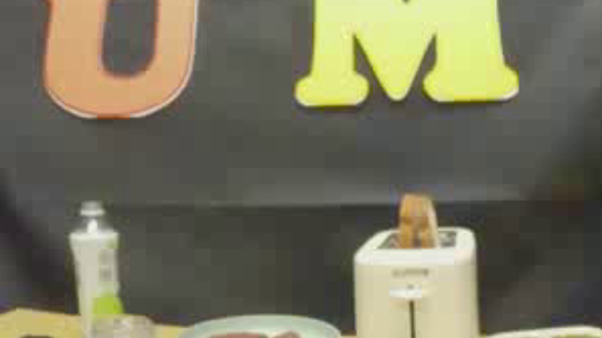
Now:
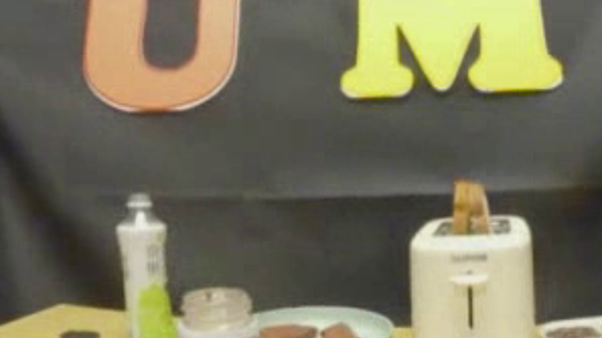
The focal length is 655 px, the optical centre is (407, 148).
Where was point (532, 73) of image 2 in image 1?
[487, 83]
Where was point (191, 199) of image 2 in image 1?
[145, 206]
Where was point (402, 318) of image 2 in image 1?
[348, 329]
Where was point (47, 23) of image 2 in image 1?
[9, 28]
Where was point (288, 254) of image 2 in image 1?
[241, 261]
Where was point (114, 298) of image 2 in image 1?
[68, 304]
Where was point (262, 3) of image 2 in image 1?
[220, 10]
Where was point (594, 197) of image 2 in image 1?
[547, 208]
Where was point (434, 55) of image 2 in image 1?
[390, 64]
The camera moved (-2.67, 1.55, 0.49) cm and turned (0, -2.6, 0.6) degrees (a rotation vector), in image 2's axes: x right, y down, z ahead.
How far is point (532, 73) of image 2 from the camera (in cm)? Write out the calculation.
Same point in image 1: (487, 83)
Lens distortion: too large to triangulate
Depth ≈ 97.6 cm
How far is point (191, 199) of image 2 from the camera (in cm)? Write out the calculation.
Same point in image 1: (145, 206)
Lens distortion: too large to triangulate
Depth ≈ 98.4 cm
